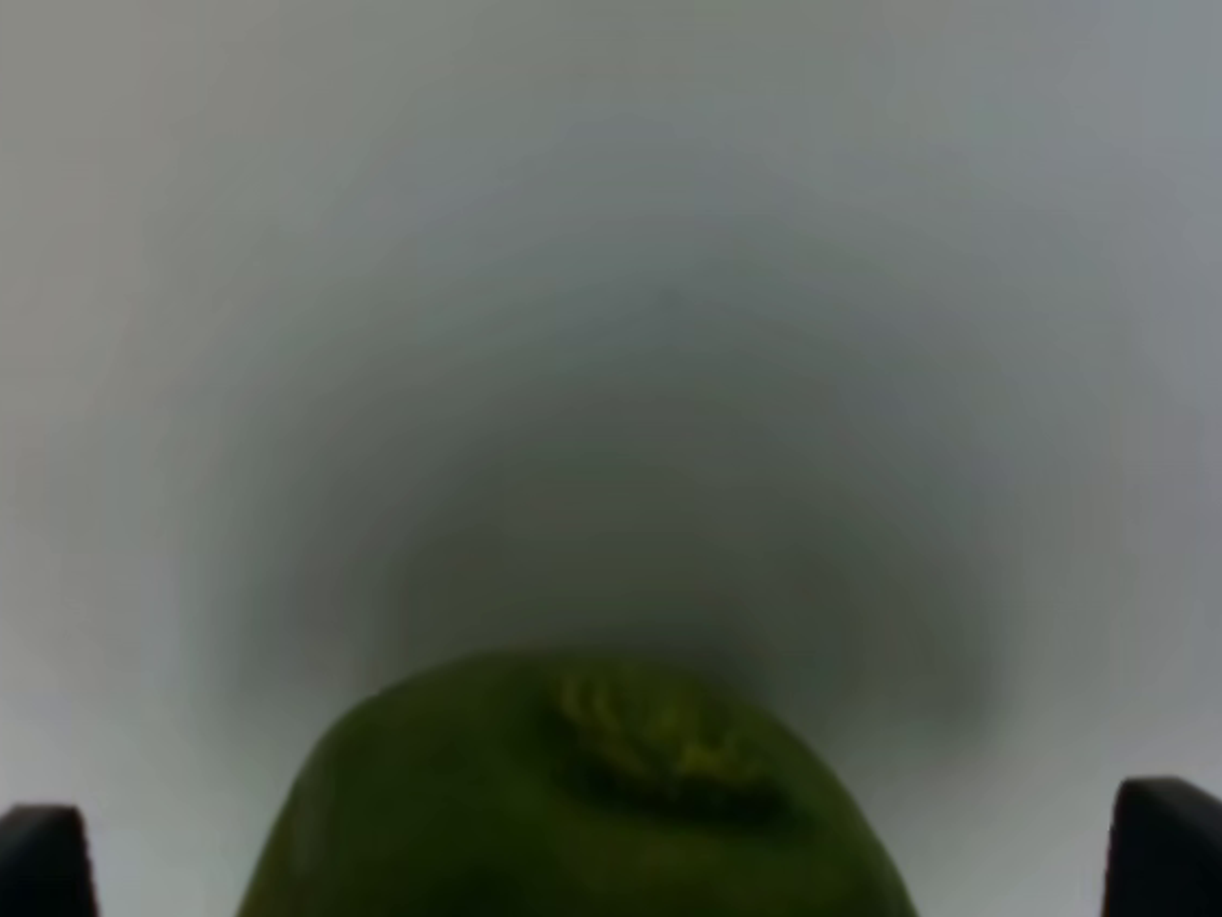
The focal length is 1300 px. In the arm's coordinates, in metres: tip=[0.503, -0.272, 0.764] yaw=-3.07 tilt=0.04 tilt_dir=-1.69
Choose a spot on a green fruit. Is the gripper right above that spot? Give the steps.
Green fruit: pixel (524, 844)
Going straight down, the gripper lands at: (589, 684)
Error right in the picture ≈ -0.007 m
Error up in the picture ≈ 0.012 m (as if seen from straight overhead; perspective puts the point's pixel below the landing spot)
Picture right, in the arm's axes = (cos(yaw), sin(yaw)) = (cos(-3.07), sin(-3.07)) = (-0.997, -0.072)
Picture up, in the arm's axes = (-sin(yaw), cos(yaw)) = (0.072, -0.997)
Move = error right × picture right + error up × picture up = -0.007 × (-0.997, -0.072) + 0.012 × (0.072, -0.997) = (0.008, -0.011) m
New position = tip + move = (0.503, -0.272) + (0.008, -0.011) = (0.511, -0.283) m
Distance to move = √(0.008² + (-0.011)²) = 0.014 m
Lined up (within 0.02 m)? 0.014 < 0.02, so yes
